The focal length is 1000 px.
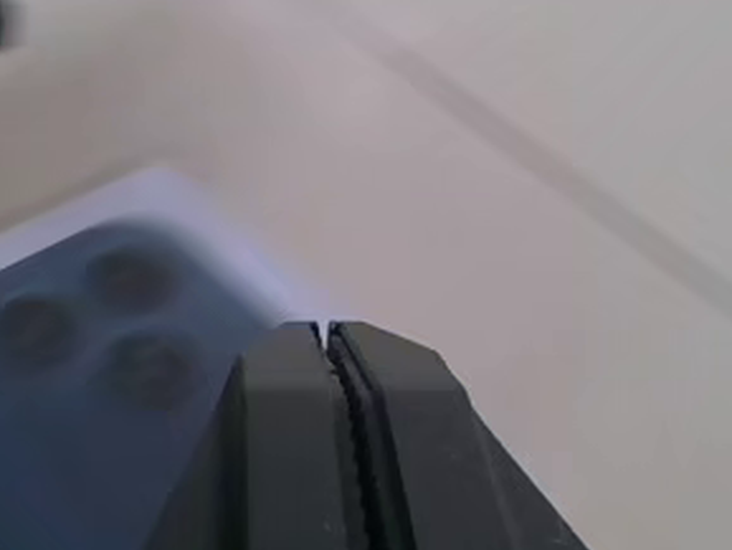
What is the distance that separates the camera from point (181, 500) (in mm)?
71

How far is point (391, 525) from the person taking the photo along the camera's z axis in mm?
67

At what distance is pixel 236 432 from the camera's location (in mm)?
74

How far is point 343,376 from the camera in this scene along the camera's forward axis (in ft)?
0.272

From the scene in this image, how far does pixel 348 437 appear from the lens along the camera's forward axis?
76mm
